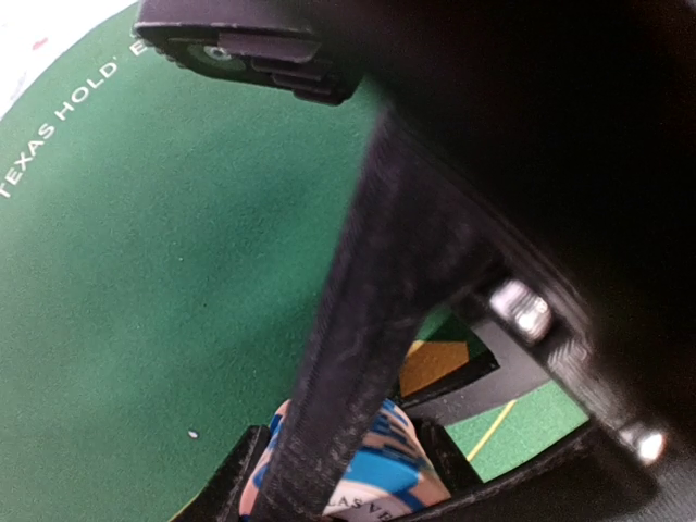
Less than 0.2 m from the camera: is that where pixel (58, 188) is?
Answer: yes
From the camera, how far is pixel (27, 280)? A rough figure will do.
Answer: It's roughly 11 cm from the lens.
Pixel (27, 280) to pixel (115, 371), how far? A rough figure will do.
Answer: roughly 6 cm
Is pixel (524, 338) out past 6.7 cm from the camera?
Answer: no
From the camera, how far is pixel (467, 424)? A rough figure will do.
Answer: Close to 11 cm.
